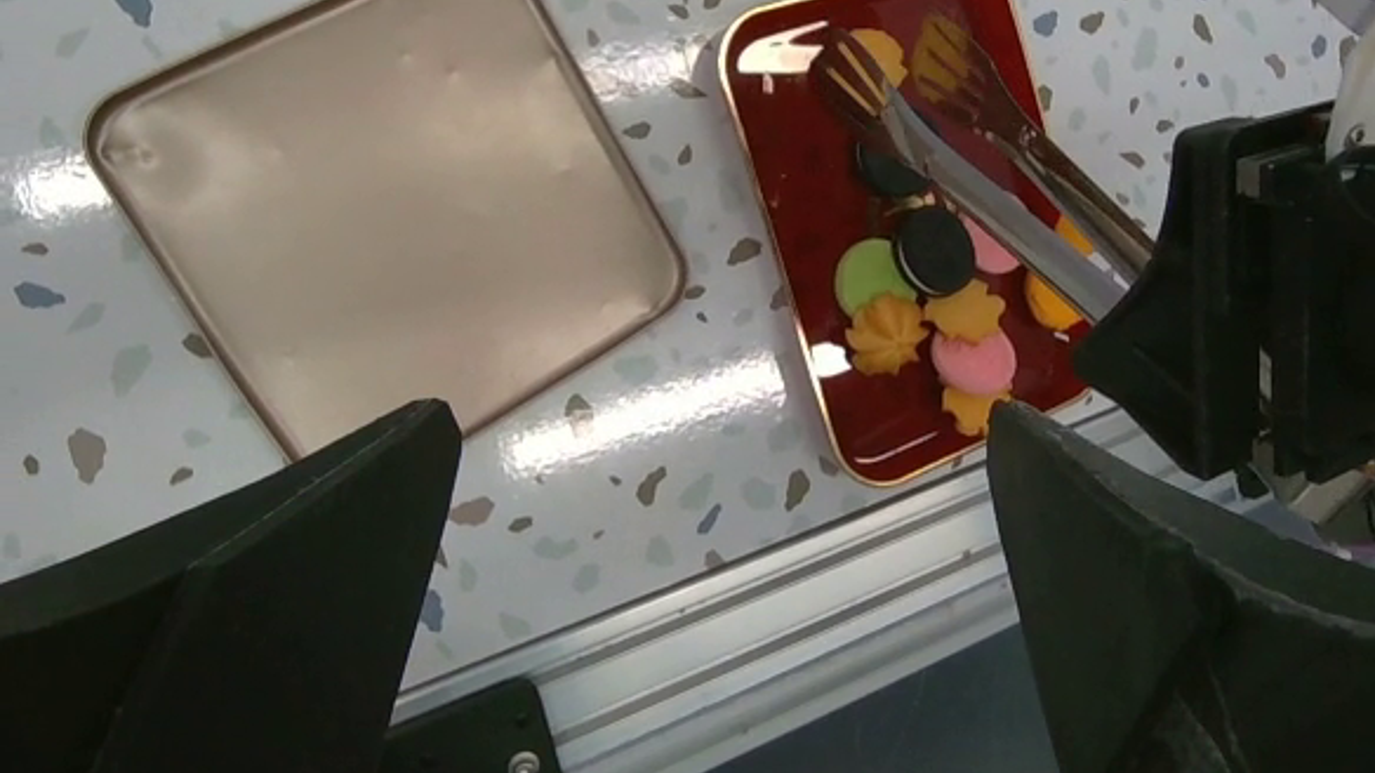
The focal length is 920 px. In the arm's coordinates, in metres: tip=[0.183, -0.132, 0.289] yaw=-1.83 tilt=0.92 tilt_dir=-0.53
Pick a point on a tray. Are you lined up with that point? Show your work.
Tray: pixel (389, 203)
Going straight down, the gripper lands at: (533, 336)
Offset right in the image ≈ -0.060 m
Offset up in the image ≈ 0.057 m
Image right, in the arm's axes = (cos(yaw), sin(yaw)) = (cos(-1.83), sin(-1.83)) = (-0.256, -0.967)
Image up, in the arm's axes = (-sin(yaw), cos(yaw)) = (0.967, -0.256)
Move = offset right × image right + offset up × image up = -0.060 × (-0.256, -0.967) + 0.057 × (0.967, -0.256) = (0.070, 0.043) m
Goal = tip + move = (0.183, -0.132) + (0.070, 0.043) = (0.253, -0.089) m
Distance to move = √(0.070² + 0.043²) = 0.082 m
Lined up (within 0.02 m)? 0.082 ≥ 0.02, so no
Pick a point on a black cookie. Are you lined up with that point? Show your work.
Black cookie: pixel (933, 246)
Going straight down, the gripper lands at: (533, 336)
Offset right in the image ≈ 0.192 m
Offset up in the image ≈ 0.043 m
Image right, in the arm's axes = (cos(yaw), sin(yaw)) = (cos(-1.83), sin(-1.83)) = (-0.256, -0.967)
Image up, in the arm's axes = (-sin(yaw), cos(yaw)) = (0.967, -0.256)
Move = offset right × image right + offset up × image up = 0.192 × (-0.256, -0.967) + 0.043 × (0.967, -0.256) = (-0.008, -0.197) m
Goal = tip + move = (0.183, -0.132) + (-0.008, -0.197) = (0.175, -0.329) m
Distance to move = √((-0.008)² + (-0.197)²) = 0.197 m
Lined up (within 0.02 m)? 0.197 ≥ 0.02, so no
